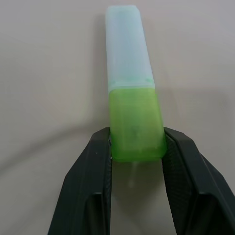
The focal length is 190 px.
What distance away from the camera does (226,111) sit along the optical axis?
0.111 m

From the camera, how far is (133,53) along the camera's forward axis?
0.364ft

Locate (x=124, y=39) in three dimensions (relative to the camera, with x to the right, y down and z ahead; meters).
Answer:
(0.004, -0.047, 0.117)

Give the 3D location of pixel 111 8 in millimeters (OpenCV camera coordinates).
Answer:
(-4, -75, 132)

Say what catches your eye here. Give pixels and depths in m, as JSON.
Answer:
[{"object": "green-capped marker", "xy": [132, 88], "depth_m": 0.098}]

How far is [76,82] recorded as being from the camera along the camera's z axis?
0.369ft

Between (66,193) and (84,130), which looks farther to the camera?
(84,130)

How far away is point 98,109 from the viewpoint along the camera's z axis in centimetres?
10.3

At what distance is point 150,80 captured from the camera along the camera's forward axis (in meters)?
0.103

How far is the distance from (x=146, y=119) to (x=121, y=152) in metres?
0.019

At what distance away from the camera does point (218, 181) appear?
0.202 feet

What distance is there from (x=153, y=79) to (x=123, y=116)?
30 mm

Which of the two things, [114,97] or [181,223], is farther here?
[114,97]

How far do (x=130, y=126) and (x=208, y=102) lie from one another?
0.180 feet

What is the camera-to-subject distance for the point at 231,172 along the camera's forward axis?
0.093 meters

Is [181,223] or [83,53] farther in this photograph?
[83,53]

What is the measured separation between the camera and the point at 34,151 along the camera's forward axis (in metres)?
0.096

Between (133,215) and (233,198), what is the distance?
40mm
